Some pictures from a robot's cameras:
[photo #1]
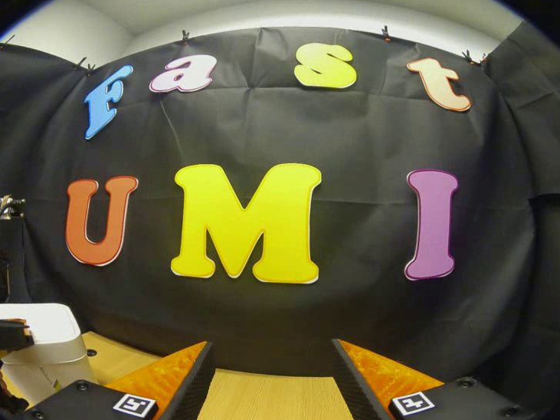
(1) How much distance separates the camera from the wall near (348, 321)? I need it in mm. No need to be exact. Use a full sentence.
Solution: In camera coordinates, the wall near (348, 321) has a depth of 520mm.
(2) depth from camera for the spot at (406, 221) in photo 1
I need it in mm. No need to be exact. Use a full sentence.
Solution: Looking through the camera, the spot at (406, 221) in photo 1 is about 527mm away.
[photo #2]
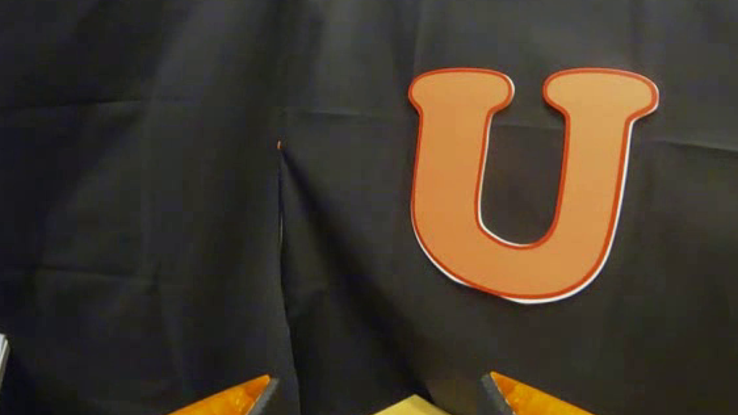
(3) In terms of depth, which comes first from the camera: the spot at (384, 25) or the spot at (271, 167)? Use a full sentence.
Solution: Of the spot at (271, 167) and the spot at (384, 25), the one nearer the lens is the spot at (384, 25).
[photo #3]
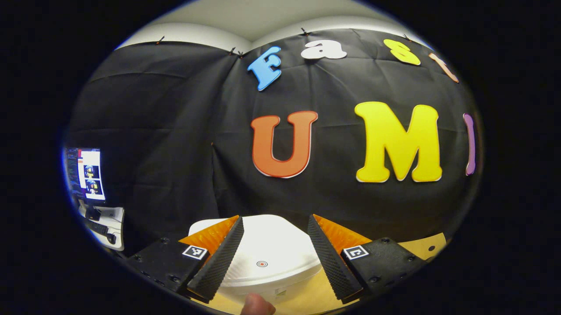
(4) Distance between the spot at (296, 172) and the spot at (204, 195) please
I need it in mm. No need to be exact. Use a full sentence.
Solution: In the real scene, the spot at (296, 172) and the spot at (204, 195) are separated by 548mm, point to point.
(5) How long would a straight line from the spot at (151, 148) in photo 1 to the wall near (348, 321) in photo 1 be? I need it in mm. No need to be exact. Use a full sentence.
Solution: The wall near (348, 321) in photo 1 lies at a distance from the spot at (151, 148) in photo 1 of about 748mm.
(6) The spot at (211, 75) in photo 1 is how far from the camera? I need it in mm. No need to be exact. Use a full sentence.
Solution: Along the camera's viewing axis, the spot at (211, 75) in photo 1 is 653mm out.
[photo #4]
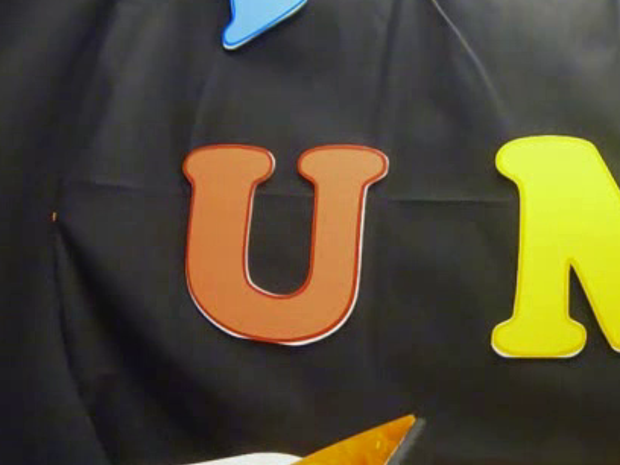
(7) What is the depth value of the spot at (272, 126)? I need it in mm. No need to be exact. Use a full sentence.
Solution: From the look of it, the spot at (272, 126) is 701mm from the camera.
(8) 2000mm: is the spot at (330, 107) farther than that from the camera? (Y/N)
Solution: N
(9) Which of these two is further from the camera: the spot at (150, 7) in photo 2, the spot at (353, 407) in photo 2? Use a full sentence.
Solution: Comparing how far the spot at (150, 7) in photo 2 and the spot at (353, 407) in photo 2 are from the camera, the farther is the spot at (353, 407) in photo 2.
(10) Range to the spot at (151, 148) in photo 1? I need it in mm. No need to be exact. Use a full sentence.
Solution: The camera depth at the spot at (151, 148) in photo 1 is 619mm.
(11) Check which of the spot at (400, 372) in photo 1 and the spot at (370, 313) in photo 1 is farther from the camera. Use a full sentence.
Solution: In terms of distance to the camera, between the spot at (400, 372) in photo 1 and the spot at (370, 313) in photo 1 the larger belongs to the spot at (370, 313) in photo 1.
